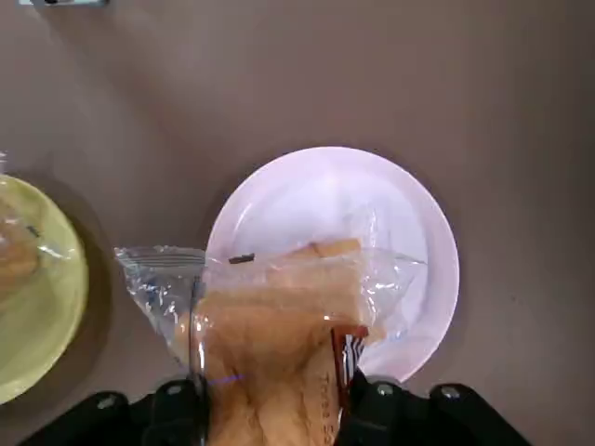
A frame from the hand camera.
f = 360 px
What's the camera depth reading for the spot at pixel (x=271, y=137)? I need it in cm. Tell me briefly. Estimated at 29.4 cm.
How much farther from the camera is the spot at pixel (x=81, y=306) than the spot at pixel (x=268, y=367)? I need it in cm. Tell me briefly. About 15.4 cm further away.
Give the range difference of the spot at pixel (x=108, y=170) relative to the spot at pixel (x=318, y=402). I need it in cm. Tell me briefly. 18.1 cm more distance.
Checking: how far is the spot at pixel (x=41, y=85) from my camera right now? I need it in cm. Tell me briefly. 31.3 cm.
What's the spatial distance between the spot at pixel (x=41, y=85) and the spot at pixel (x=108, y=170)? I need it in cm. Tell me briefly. About 10.1 cm, straight-line.
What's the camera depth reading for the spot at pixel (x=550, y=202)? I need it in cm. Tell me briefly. I'd say 27.4 cm.
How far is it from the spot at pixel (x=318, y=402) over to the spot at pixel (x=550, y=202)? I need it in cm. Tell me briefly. Around 25.4 cm.
